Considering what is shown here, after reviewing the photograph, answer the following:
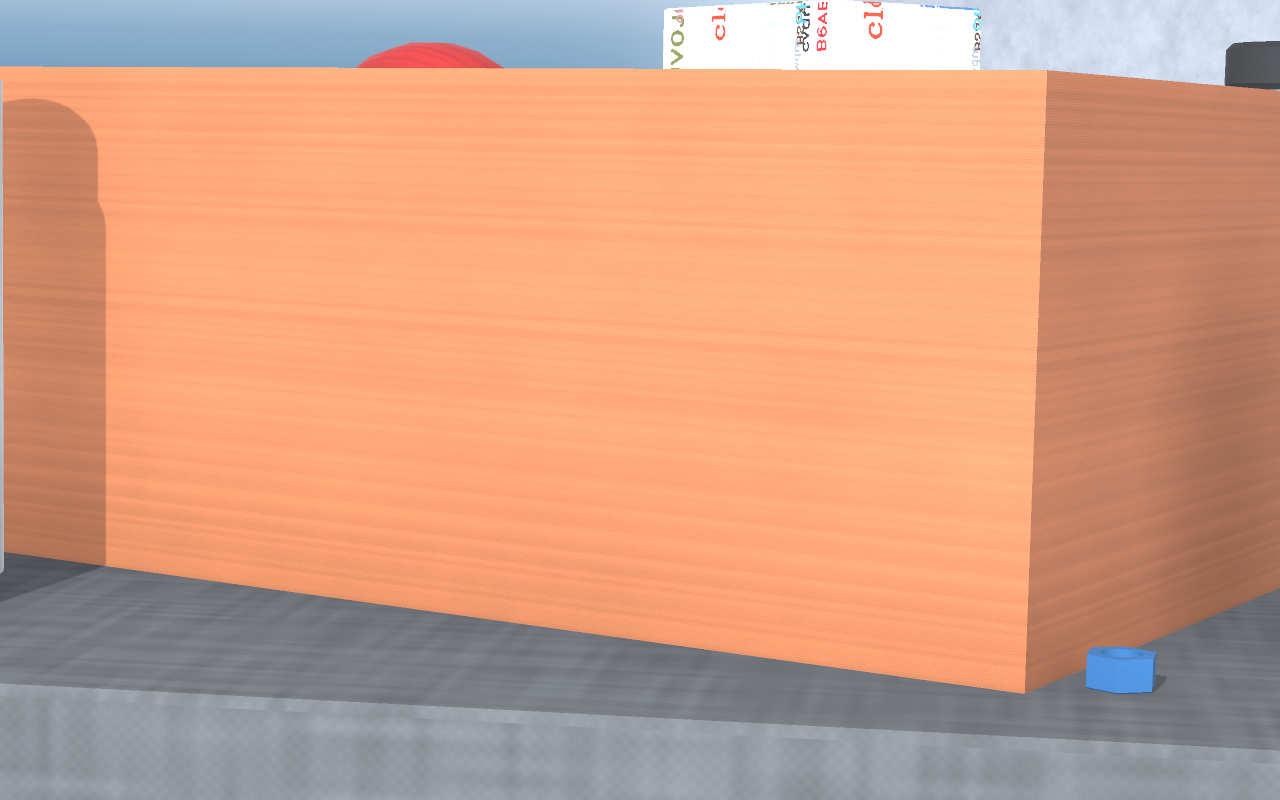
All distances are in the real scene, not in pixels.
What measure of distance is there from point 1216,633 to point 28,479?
288 millimetres

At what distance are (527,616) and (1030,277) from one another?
139 mm

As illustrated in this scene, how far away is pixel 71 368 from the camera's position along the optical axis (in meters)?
0.63

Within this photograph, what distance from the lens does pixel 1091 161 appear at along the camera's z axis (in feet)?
1.69

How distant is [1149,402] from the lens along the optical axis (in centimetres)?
55.1

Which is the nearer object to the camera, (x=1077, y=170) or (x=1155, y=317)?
(x=1077, y=170)

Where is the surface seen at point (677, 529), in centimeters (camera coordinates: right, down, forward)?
(0.8, 2.7, 54.4)

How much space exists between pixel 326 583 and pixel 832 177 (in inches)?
6.27

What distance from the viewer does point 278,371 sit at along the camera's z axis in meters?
0.60

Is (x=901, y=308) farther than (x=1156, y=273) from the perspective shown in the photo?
No

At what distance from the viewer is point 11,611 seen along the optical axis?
1.866ft

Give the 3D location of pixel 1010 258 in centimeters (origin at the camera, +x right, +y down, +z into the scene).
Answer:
(7.1, -2.7, 50.0)

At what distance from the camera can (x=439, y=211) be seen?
0.57 metres

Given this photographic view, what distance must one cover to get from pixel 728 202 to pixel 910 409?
58 millimetres

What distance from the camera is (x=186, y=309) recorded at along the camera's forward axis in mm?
611

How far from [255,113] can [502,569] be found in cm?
12.1

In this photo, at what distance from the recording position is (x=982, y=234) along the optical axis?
1.648 feet

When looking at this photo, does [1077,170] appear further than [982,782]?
Yes

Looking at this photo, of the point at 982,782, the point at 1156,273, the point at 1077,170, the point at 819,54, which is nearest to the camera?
the point at 982,782

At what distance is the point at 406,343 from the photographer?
1.895 feet

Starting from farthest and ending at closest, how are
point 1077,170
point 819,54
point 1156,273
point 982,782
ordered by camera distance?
point 819,54 → point 1156,273 → point 1077,170 → point 982,782

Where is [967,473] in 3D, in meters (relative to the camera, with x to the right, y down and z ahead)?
(0.064, 0.014, 0.508)

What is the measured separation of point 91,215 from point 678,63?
0.34 m
